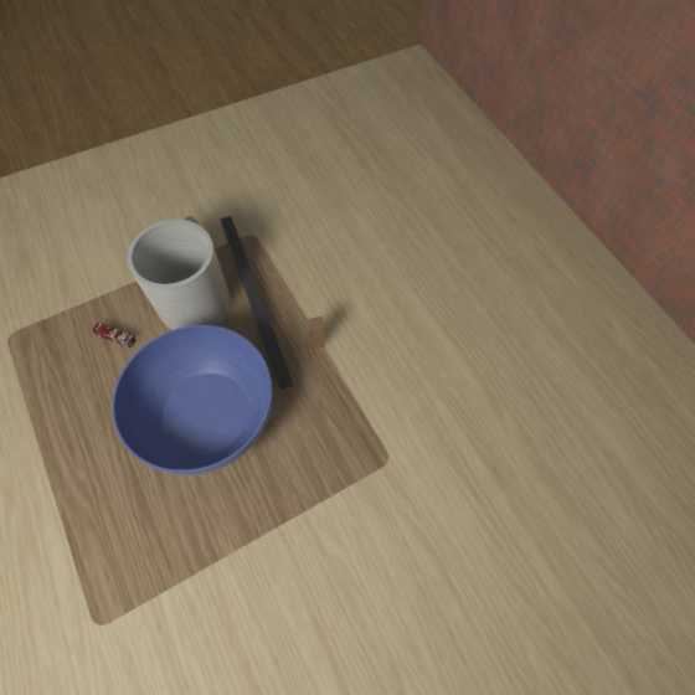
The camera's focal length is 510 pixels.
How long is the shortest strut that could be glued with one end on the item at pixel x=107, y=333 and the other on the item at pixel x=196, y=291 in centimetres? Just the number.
4
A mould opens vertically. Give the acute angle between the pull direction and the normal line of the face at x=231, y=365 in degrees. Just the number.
45
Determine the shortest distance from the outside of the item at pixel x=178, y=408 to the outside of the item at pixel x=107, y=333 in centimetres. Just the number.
6
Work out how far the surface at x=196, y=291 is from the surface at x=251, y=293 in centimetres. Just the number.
9
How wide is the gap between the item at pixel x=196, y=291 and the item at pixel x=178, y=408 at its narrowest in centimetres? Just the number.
3
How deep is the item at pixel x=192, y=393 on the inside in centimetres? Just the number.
6
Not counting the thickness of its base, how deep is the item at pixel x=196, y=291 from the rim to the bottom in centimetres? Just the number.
11
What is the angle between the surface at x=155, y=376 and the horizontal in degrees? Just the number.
53
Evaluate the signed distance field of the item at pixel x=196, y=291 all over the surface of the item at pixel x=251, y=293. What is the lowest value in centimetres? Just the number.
2
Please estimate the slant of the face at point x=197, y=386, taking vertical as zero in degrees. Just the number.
90
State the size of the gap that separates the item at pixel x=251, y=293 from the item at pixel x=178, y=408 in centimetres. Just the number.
2
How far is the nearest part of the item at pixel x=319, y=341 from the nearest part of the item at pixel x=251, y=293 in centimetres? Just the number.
4
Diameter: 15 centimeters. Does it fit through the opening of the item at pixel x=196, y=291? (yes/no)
No
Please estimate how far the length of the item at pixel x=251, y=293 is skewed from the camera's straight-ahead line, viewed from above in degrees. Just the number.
24
